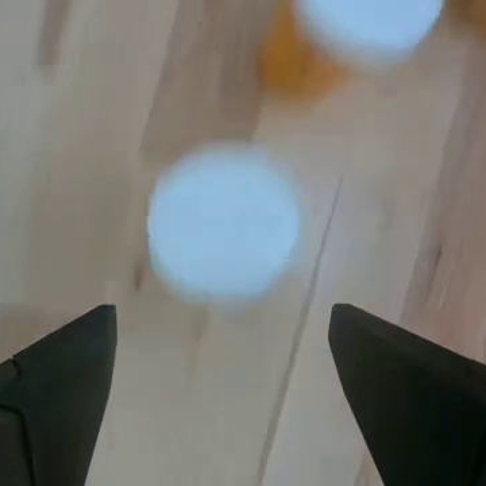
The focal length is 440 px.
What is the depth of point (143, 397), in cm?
19.0
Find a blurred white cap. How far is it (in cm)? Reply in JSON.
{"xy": [224, 222], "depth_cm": 12.4}
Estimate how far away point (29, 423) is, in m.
0.06
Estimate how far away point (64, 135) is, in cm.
18.5
